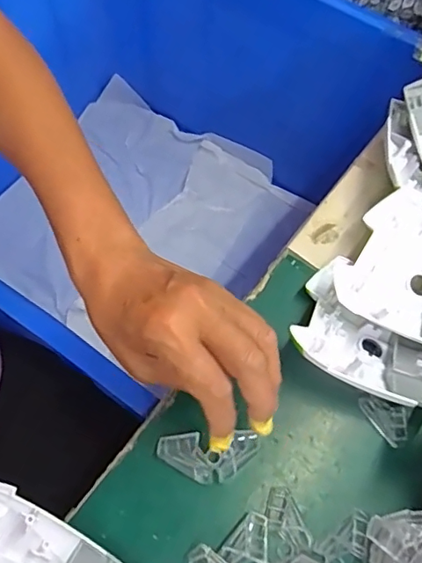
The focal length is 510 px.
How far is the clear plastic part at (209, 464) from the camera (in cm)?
31.9
